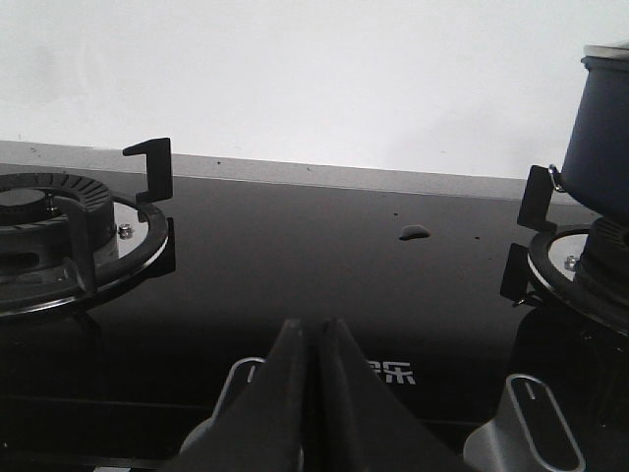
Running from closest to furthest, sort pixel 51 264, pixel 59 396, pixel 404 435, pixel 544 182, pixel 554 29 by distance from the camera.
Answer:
1. pixel 404 435
2. pixel 59 396
3. pixel 51 264
4. pixel 544 182
5. pixel 554 29

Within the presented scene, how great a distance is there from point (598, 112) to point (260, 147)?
358 millimetres

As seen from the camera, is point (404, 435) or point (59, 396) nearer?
point (404, 435)

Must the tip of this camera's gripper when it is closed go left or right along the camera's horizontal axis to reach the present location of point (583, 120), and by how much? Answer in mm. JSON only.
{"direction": "right", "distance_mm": 165}

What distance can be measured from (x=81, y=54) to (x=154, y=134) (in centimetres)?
10.8

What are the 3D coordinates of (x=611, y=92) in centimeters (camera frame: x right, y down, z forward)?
(16.4, -6.8, 27.1)

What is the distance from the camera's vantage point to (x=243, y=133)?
55.4cm

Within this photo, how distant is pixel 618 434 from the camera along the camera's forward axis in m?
0.211

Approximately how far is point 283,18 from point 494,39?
0.223 m

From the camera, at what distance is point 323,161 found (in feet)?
1.860

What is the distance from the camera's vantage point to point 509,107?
1.776 ft

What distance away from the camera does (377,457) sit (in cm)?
6.4

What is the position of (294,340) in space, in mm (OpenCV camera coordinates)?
(-4, 25, 99)

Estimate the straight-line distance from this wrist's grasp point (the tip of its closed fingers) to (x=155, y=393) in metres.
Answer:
0.128

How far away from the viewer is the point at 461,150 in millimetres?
561

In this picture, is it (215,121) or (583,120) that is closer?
(583,120)

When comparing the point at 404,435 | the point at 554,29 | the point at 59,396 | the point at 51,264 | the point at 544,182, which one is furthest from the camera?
the point at 554,29

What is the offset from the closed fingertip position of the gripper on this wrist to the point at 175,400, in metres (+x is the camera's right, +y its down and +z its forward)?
(-0.060, 0.047, 0.095)

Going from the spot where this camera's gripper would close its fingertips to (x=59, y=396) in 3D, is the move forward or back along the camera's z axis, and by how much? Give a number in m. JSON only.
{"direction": "forward", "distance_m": 0.093}

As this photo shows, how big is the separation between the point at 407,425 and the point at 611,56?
0.274 metres

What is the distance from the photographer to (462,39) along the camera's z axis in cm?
51.5

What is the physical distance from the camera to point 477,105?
1.773 feet

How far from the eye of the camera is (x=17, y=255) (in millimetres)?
276

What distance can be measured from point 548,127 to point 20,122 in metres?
0.595

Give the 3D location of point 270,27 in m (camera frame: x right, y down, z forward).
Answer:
(-0.046, -0.198, 0.510)
